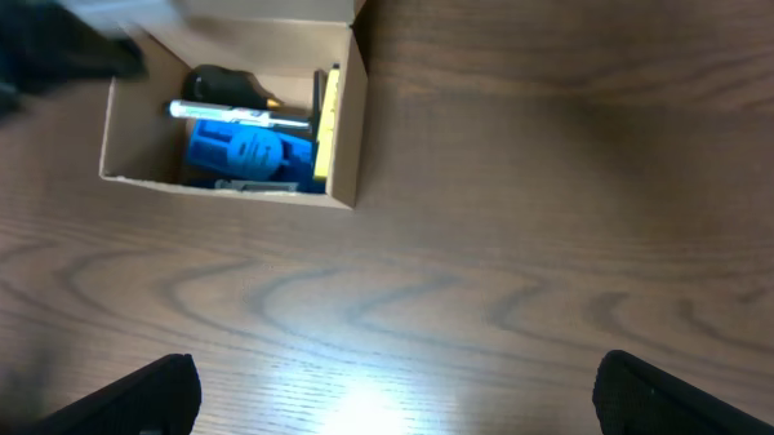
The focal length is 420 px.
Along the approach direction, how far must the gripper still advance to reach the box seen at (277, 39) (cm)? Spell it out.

Thirty-two centimetres

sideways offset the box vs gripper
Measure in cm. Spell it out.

Left ten centimetres

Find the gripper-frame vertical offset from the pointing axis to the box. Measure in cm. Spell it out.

Up seven centimetres

